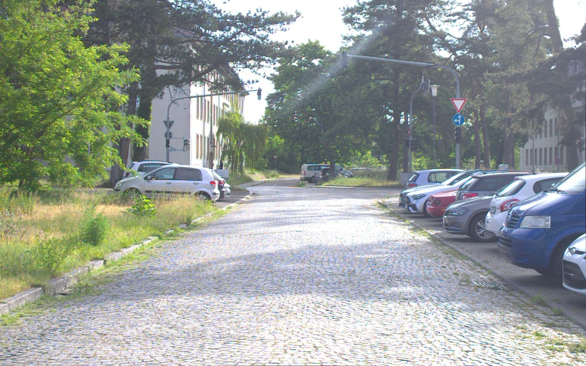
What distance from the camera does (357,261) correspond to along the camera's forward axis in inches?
655

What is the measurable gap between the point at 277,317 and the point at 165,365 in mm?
2805

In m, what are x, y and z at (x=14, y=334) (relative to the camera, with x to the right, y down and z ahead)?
(-2.64, 1.47, 10.00)

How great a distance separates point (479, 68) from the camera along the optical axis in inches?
2796

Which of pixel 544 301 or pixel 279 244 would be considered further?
pixel 279 244

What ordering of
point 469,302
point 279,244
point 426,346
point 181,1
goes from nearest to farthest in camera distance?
point 426,346
point 469,302
point 279,244
point 181,1

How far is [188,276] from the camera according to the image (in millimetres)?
14515

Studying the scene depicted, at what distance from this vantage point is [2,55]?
34.2 metres

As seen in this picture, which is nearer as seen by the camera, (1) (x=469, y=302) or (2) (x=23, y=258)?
(1) (x=469, y=302)

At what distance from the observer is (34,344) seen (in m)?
9.16

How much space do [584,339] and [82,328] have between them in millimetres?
4872

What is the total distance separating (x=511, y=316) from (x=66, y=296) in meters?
5.61

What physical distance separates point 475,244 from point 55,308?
39.0 ft

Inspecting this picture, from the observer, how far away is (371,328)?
1014 cm

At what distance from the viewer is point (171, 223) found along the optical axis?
23.7 m

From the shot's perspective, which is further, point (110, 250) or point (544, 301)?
point (110, 250)

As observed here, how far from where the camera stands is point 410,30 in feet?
252

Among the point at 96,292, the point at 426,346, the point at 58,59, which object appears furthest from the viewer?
the point at 58,59

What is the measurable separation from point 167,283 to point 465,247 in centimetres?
864

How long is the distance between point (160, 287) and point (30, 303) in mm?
2108

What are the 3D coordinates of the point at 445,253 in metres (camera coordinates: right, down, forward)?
(2.88, 1.39, 19.57)

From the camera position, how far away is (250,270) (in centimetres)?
1521

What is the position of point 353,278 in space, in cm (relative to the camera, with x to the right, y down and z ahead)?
(87, 138, 1459)
